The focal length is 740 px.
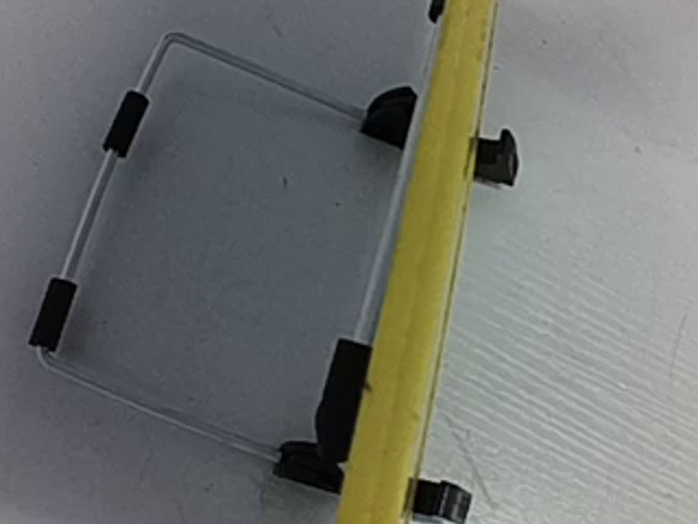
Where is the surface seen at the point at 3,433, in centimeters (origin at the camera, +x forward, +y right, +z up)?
(25.1, -12.8, -6.5)

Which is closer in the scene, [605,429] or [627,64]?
[605,429]

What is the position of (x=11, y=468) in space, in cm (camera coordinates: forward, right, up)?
(24.8, -12.4, -7.7)

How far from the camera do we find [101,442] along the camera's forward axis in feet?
0.855

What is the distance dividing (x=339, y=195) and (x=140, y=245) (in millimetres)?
89

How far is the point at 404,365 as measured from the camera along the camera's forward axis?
0.072 meters

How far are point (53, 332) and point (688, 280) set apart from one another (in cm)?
30.4

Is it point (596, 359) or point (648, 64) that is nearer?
point (596, 359)

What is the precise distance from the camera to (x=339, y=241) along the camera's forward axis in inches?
12.46

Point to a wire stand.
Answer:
(203, 256)

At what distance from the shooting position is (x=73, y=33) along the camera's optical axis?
31.7 cm

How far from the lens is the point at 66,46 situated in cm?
31.3

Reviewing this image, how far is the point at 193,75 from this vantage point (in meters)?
0.326

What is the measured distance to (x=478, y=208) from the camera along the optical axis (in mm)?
340

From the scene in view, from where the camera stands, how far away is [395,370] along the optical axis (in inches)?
2.82

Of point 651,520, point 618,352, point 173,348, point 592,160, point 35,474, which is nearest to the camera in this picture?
point 35,474

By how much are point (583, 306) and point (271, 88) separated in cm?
17.7

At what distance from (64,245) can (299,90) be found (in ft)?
0.422
